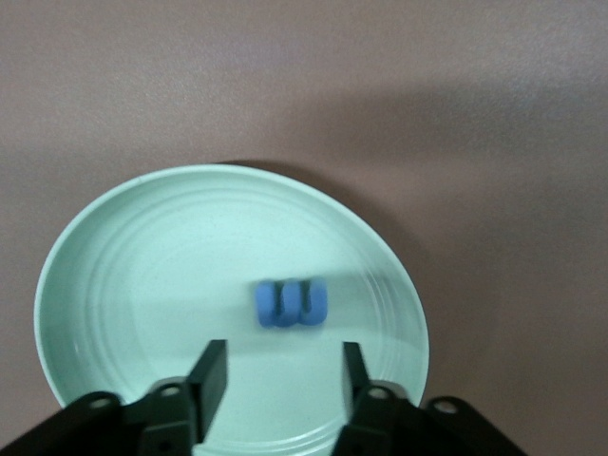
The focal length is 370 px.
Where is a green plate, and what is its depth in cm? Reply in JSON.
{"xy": [150, 275], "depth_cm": 20.0}
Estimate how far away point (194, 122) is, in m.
0.178
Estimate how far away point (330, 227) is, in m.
0.179
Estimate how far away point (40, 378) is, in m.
0.230
